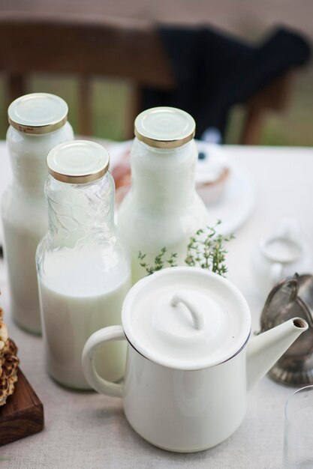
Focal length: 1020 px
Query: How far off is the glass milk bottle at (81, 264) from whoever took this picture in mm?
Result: Around 894 millimeters.
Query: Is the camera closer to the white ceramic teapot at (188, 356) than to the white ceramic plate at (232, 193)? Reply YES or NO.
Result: YES
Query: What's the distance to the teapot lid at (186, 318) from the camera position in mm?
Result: About 854 millimeters.
